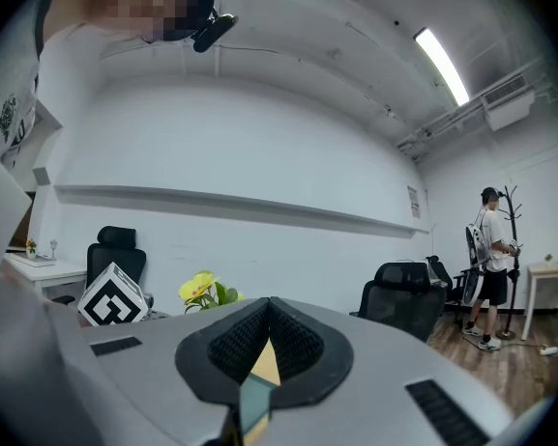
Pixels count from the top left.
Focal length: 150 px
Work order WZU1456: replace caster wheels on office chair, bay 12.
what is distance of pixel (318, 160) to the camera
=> 145cm
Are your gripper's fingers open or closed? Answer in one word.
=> Closed
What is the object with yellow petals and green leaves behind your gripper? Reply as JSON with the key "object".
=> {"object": "flower"}
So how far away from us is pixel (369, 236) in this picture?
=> 171cm
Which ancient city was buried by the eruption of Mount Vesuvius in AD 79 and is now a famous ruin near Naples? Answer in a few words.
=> Pompeii
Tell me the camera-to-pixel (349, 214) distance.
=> 147cm
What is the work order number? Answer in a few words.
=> WZU1456
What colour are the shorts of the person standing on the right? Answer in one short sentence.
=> The shorts are black.
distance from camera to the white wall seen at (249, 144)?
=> 122cm
